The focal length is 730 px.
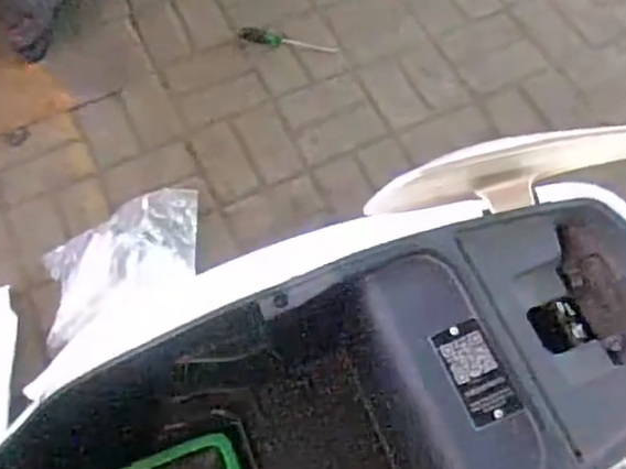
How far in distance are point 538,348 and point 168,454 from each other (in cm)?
41.6

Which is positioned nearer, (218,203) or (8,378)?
(8,378)

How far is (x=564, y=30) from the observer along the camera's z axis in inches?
71.36

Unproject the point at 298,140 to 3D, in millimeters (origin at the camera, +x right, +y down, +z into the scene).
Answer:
(-34, -213, 1649)

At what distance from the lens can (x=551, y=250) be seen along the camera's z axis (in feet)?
2.04

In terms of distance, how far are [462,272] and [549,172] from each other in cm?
12.9

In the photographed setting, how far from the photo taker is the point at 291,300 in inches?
25.65

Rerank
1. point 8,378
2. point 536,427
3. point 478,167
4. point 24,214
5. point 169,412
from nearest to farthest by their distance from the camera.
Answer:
point 536,427 → point 478,167 → point 169,412 → point 8,378 → point 24,214

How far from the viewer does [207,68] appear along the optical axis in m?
1.81

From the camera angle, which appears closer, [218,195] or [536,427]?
[536,427]

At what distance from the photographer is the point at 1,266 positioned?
5.027 ft

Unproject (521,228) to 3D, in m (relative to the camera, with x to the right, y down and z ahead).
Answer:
(0.178, -0.005, 0.625)

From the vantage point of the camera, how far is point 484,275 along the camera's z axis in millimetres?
616

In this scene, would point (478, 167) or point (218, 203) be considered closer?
point (478, 167)

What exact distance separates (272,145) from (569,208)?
1088 millimetres

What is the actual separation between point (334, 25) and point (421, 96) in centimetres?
29.1

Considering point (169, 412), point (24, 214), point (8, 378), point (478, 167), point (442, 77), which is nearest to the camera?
point (478, 167)

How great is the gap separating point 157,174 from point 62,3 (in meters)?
0.59

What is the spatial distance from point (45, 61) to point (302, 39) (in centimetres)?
65.9

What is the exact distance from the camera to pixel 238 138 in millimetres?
1673

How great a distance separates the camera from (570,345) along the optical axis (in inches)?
23.47

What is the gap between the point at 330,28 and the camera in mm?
1798

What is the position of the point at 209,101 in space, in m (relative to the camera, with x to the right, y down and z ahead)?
(-0.247, -0.318, 1.742)
